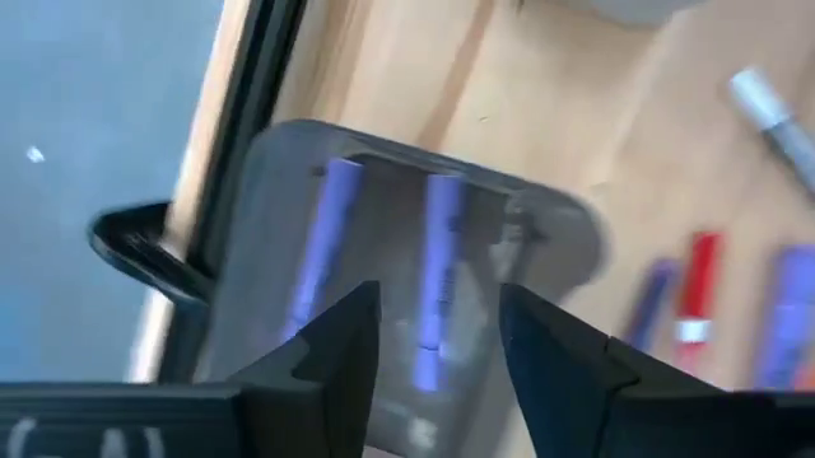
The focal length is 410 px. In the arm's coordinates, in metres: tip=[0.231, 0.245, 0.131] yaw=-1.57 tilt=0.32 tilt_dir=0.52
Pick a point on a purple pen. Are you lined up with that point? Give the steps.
Purple pen: pixel (446, 185)
Where the gripper would land: (465, 251)
Gap right in the image ≈ -0.010 m
Gap up in the image ≈ 0.037 m
Image right, in the arm's axes = (cos(yaw), sin(yaw)) = (cos(-1.57), sin(-1.57)) = (0.001, -1.000)
Image up, in the arm's axes = (-sin(yaw), cos(yaw)) = (1.000, 0.001)
Move = gap right × image right + gap up × image up = -0.010 × (0.001, -1.000) + 0.037 × (1.000, 0.001) = (0.037, 0.010) m
New position = tip + move = (0.231, 0.245) + (0.037, 0.010) = (0.268, 0.255) m
Length of the move = √(0.037² + 0.010²) = 0.038 m
Lined up (within 0.02 m)? 0.038 ≥ 0.02, so no
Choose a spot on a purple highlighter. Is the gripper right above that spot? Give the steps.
Purple highlighter: pixel (782, 361)
Where the gripper would land: (465, 251)
Gap right in the image ≈ 0.161 m
Gap up in the image ≈ -0.054 m
Image right, in the arm's axes = (cos(yaw), sin(yaw)) = (cos(-1.57), sin(-1.57)) = (0.001, -1.000)
Image up, in the arm's axes = (-sin(yaw), cos(yaw)) = (1.000, 0.001)
Move = gap right × image right + gap up × image up = 0.161 × (0.001, -1.000) + (-0.054) × (1.000, 0.001) = (-0.054, -0.161) m
New position = tip + move = (0.231, 0.245) + (-0.054, -0.161) = (0.177, 0.084) m
Length of the move = √((-0.054)² + (-0.161)²) = 0.170 m
Lined up (within 0.02 m)? 0.170 ≥ 0.02, so no
